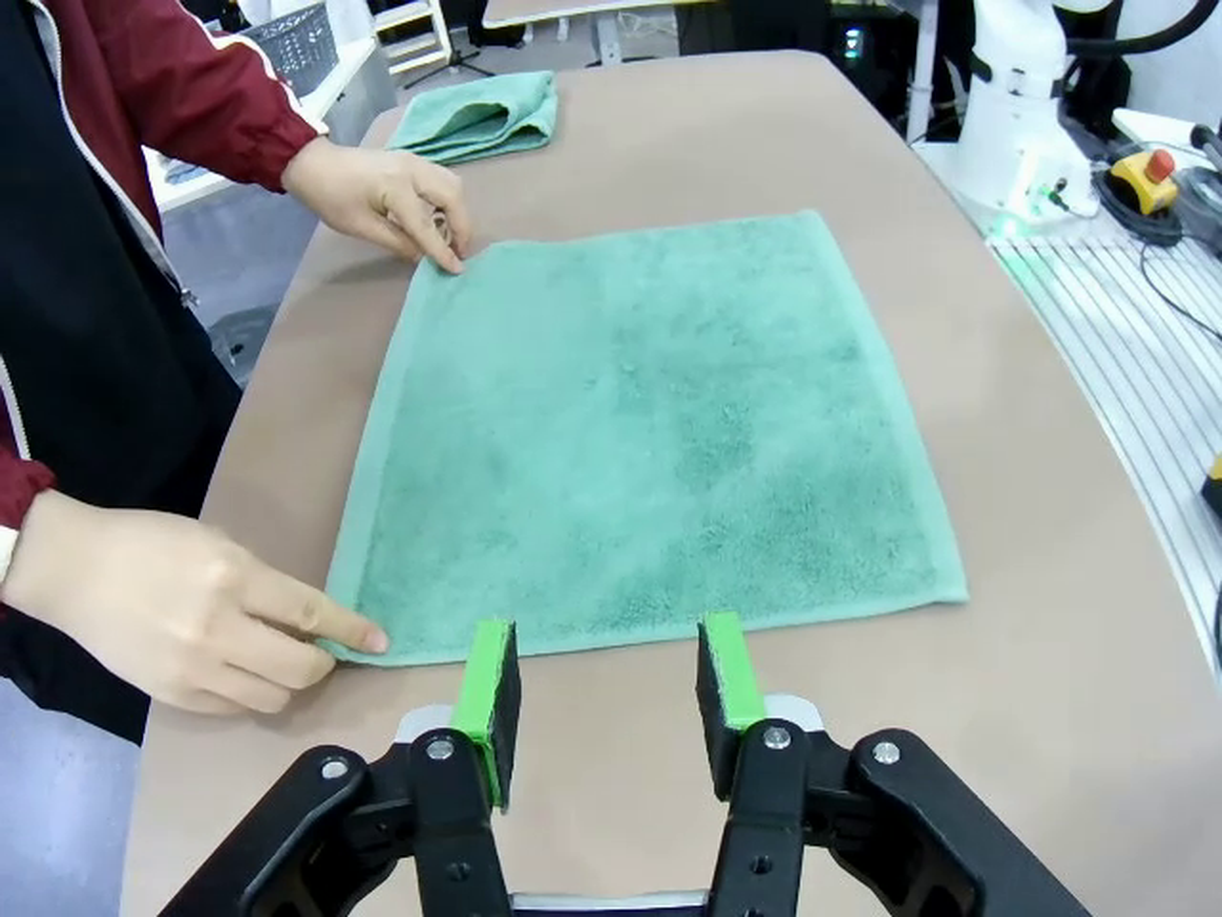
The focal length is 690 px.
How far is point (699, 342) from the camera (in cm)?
44.7
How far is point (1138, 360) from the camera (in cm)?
57.1
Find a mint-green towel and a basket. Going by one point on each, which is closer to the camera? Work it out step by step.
Mint-green towel: pixel (634, 434), depth: about 40.6 cm
Basket: pixel (298, 42), depth: about 89.6 cm
Compare the depths: 40.6 < 89.6
Closer to the camera: mint-green towel
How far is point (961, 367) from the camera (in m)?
0.407
